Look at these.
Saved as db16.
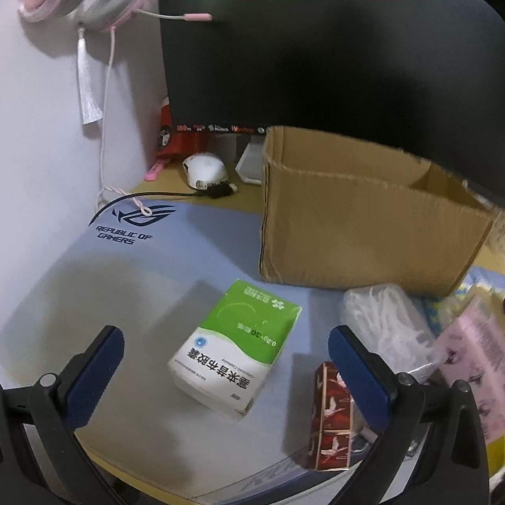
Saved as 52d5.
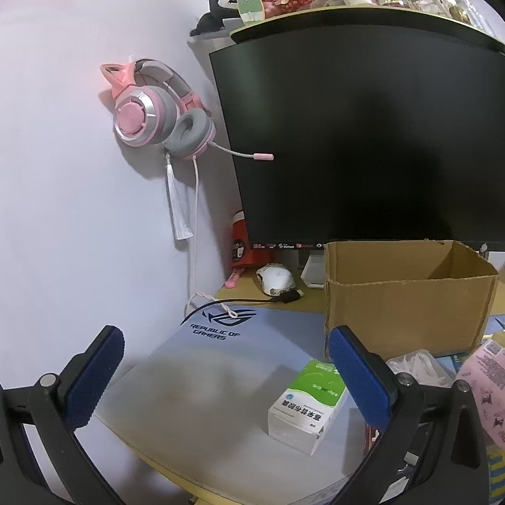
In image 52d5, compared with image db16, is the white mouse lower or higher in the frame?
lower
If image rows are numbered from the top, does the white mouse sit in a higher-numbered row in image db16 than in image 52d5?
no
